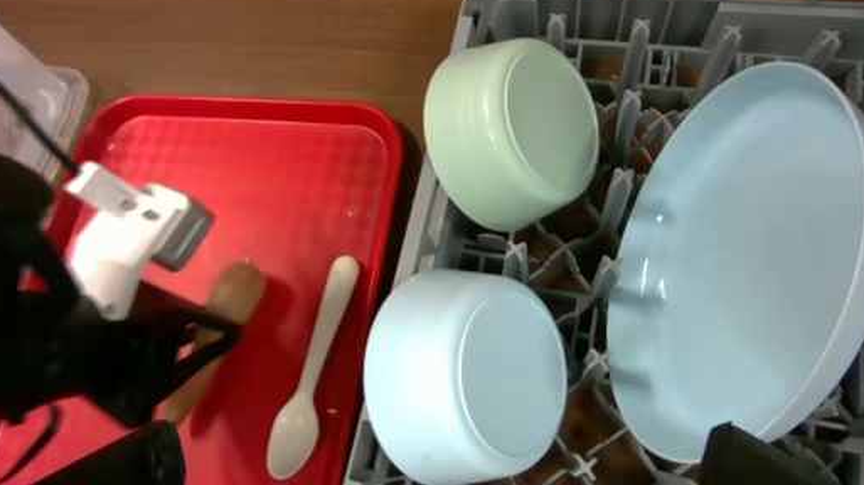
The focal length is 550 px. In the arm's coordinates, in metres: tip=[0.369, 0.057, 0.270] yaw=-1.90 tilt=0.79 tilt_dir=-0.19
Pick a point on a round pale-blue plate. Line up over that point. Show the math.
Round pale-blue plate: at (752, 234)
Spot straight below the gripper: (493, 449)
Error right in the image ≈ 0.132 m
Error up in the image ≈ 0.102 m
Image right, in the arm's axes = (cos(yaw), sin(yaw)) = (cos(-1.90), sin(-1.90)) = (-0.323, -0.946)
Image up, in the arm's axes = (-sin(yaw), cos(yaw)) = (0.946, -0.323)
Move = error right × image right + error up × image up = 0.132 × (-0.323, -0.946) + 0.102 × (0.946, -0.323) = (0.054, -0.158) m
Target = tip + move = (0.369, 0.057) + (0.054, -0.158) = (0.423, -0.101) m
Length of the move = √(0.054² + (-0.158)²) = 0.167 m
Already lined up (within 0.02 m)? 0.167 ≥ 0.02, so no
